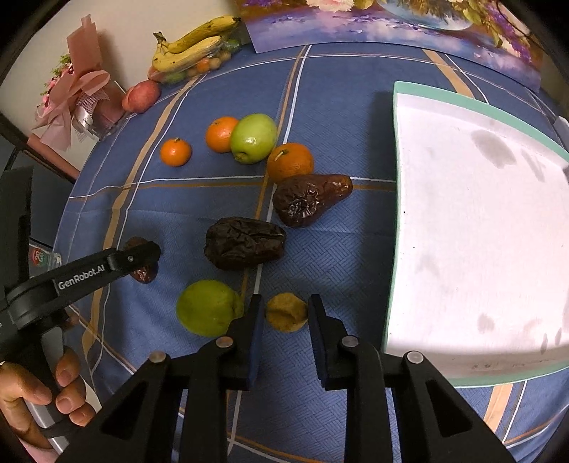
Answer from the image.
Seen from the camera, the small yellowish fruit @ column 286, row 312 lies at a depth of 5 inches.
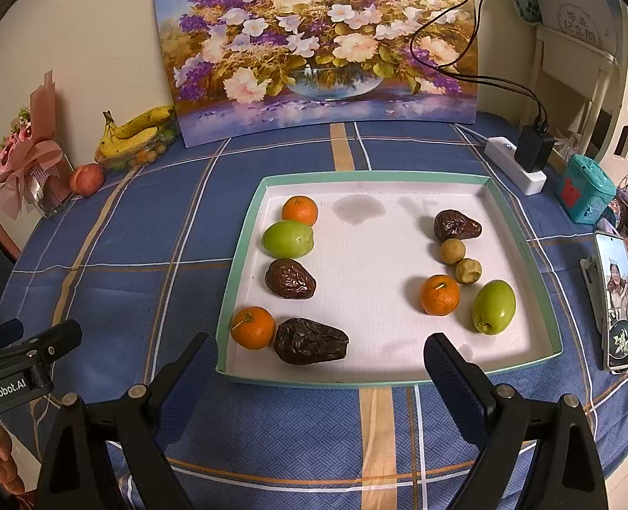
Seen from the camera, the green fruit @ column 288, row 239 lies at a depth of 10 inches.
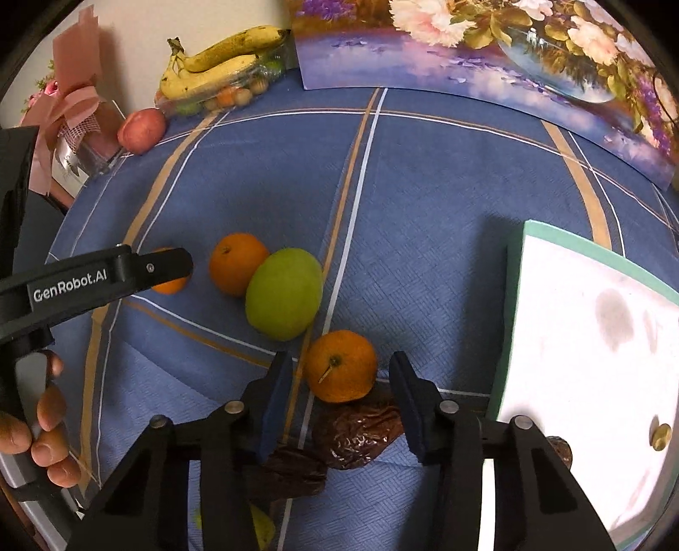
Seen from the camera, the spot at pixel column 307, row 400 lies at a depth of 5 inches.
